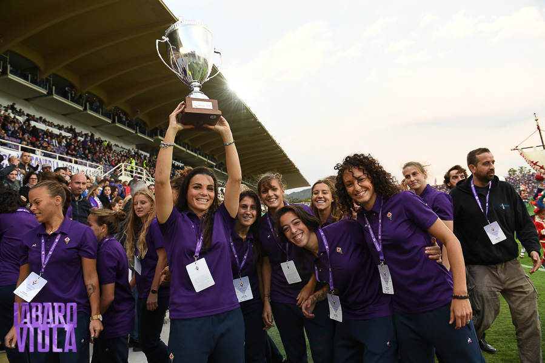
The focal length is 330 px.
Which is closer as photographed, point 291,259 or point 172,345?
point 172,345

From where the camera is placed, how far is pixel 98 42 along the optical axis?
54.0 ft

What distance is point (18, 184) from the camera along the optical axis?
250 inches

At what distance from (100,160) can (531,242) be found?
2009 centimetres

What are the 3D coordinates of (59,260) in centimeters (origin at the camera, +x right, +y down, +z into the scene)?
(-148, 55, 225)

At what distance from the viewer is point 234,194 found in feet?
7.16

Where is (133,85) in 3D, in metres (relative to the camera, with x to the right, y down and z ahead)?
(-9.24, -6.39, 21.56)

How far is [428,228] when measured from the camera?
6.36ft

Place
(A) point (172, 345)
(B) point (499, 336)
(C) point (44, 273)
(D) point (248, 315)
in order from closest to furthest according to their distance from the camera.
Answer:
(A) point (172, 345), (C) point (44, 273), (D) point (248, 315), (B) point (499, 336)

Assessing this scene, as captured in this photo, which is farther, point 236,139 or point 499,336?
point 236,139

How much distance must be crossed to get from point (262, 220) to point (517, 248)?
94.2 inches

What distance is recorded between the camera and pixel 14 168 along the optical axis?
6.35 metres

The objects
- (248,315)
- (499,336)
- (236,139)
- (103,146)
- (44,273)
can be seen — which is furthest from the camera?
(236,139)

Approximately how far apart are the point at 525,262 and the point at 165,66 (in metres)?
19.7

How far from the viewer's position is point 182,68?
2.65m

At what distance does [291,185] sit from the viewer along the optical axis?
67000 mm

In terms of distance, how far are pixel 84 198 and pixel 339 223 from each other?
5727 mm

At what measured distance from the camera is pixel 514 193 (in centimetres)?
324

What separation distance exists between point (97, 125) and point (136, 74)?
5003 mm

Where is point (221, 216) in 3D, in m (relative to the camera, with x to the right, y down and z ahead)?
(-0.34, 0.23, 2.19)

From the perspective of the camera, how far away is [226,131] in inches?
87.1

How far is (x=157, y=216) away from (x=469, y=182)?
302cm
